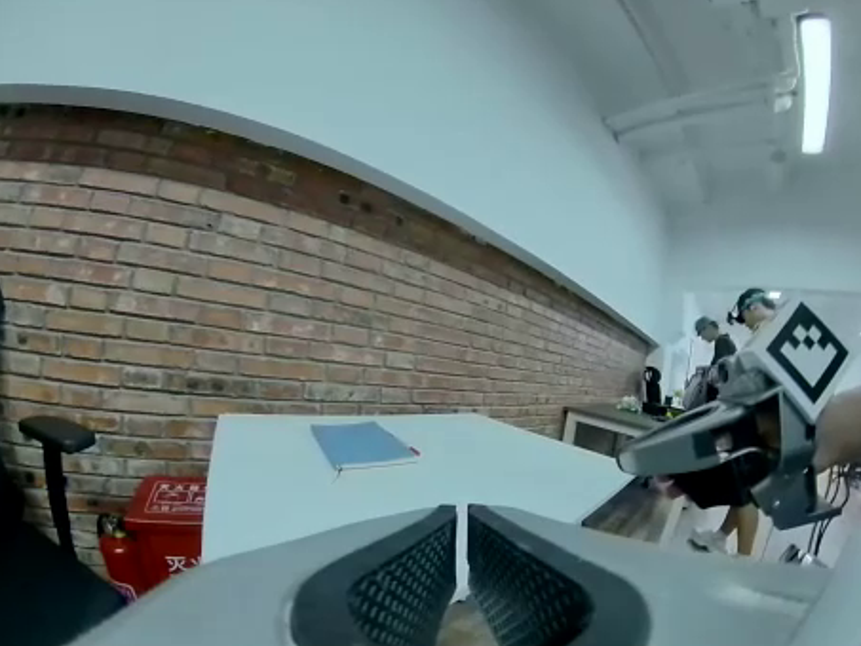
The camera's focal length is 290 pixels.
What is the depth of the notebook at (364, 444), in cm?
55.6
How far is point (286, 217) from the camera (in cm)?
67.4
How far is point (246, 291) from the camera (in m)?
0.635
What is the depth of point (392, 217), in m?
0.888
